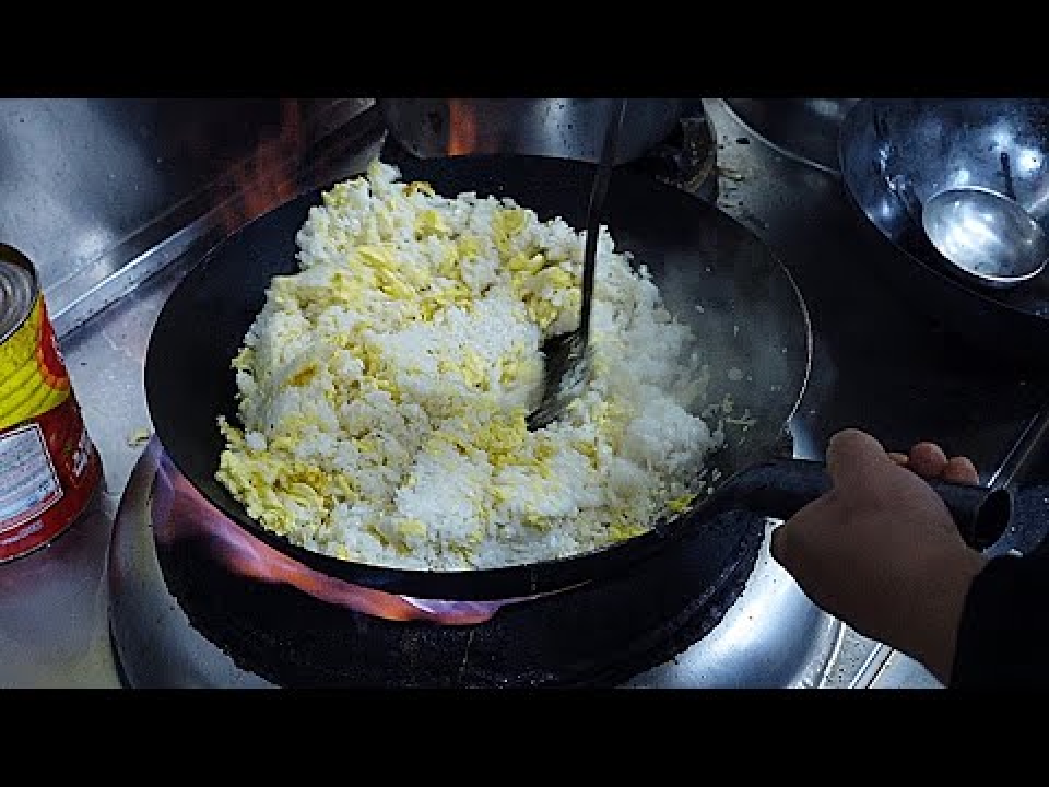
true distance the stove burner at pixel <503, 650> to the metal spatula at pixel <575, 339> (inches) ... 8.2
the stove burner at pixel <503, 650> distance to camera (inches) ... 43.7
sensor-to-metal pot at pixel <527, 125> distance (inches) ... 53.5
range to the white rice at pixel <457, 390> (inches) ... 45.6
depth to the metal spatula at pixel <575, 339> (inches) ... 47.1
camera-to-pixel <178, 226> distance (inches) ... 55.8
